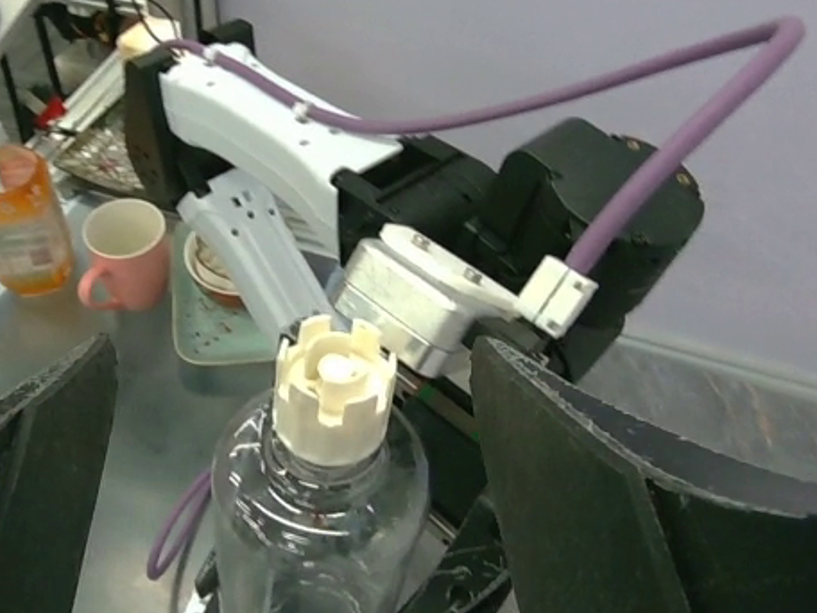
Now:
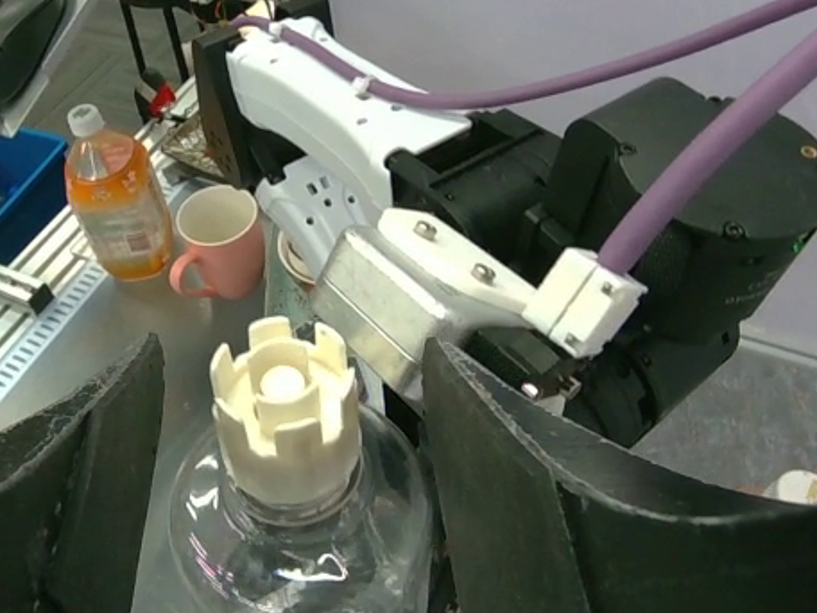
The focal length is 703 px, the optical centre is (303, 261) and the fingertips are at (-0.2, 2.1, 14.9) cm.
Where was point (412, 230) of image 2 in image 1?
[411, 242]
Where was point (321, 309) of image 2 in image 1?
[342, 308]
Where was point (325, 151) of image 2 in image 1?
[263, 168]
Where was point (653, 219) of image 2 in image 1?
[605, 233]
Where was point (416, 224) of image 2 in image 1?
[413, 237]
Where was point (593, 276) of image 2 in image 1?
[567, 276]
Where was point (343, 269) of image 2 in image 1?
[364, 275]
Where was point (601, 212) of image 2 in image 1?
[533, 224]
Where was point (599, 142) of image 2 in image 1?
[532, 169]
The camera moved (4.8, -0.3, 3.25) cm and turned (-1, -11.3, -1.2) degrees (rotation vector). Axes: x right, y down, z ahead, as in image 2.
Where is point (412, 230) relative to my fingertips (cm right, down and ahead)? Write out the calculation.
In image 1: (411, 242)
Lens distortion: small
Without the rotation = (411, 242) rotated by (1, 11.3, 1.2) degrees = (560, 232)
Disparity in x = 560 - 412 = 148 px
Pixels from centre = 560 - 303 = 257 px
Depth = (focal length * move right - pixels from centre * move ahead) / disparity = (703 * 4.8 - 257 * 3.25) / 148 = (3374.4 - 835.25) / 148 = 2539.15 / 148 = 17.2 cm
Right of the camera = (x - centre x) * depth / focal length = (412 - 303) * 17.2 / 703 = 2.7 cm
Down from the camera = (y - centre y) * depth / focal length = (230 - 261) * 17.2 / 703 = -0.8 cm
From the fingertips = (right, down, depth) - fingertips = (2.7, -0.8, 17.2) - (-0.2, 2.1, 14.9) = (2.9, -2.9, 2.3) cm
Between the fingers? no
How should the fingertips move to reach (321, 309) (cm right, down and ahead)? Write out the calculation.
In image 1: (342, 308)
Lens distortion: small
Without the rotation = (342, 308) rotated by (1, 11.3, 1.2) degrees = (483, 299)
Disparity in x = 483 - 321 = 162 px
Pixels from centre = 483 - 303 = 180 px
Depth = (focal length * move right - pixels from centre * move ahead) / disparity = (703 * 4.8 - 180 * 3.25) / 162 = (3374.4 - 585) / 162 = 2789.4 / 162 = 17.2 cm
Right of the camera = (x - centre x) * depth / focal length = (321 - 303) * 17.2 / 703 = 0.4 cm
Down from the camera = (y - centre y) * depth / focal length = (309 - 261) * 17.2 / 703 = 1.2 cm
From the fingertips = (right, down, depth) - fingertips = (0.4, 1.2, 17.2) - (-0.2, 2.1, 14.9) = (0.6, -0.9, 2.3) cm
Between the fingers? no
